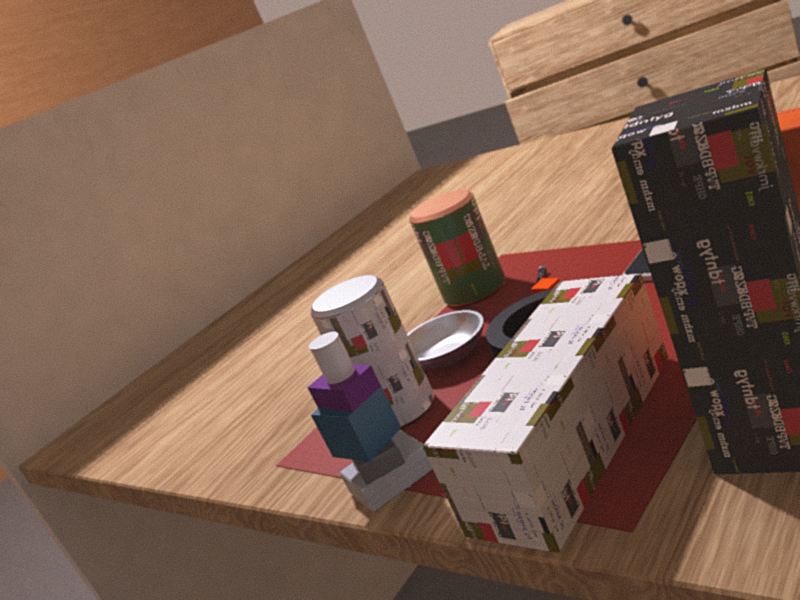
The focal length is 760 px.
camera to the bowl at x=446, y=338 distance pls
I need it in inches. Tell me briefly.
29.8 inches.

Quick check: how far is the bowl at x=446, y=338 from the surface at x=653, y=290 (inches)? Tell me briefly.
It comes to 7.9 inches.

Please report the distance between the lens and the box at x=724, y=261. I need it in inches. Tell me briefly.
Somewhere near 15.1 inches.

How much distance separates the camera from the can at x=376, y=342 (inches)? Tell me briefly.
Roughly 24.1 inches.

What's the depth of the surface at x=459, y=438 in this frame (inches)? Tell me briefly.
17.8 inches.

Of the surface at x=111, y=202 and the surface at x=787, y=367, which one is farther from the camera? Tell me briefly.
The surface at x=111, y=202 is deeper.

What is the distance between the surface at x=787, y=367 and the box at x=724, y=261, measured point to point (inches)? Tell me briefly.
Estimated: 2.7 inches.

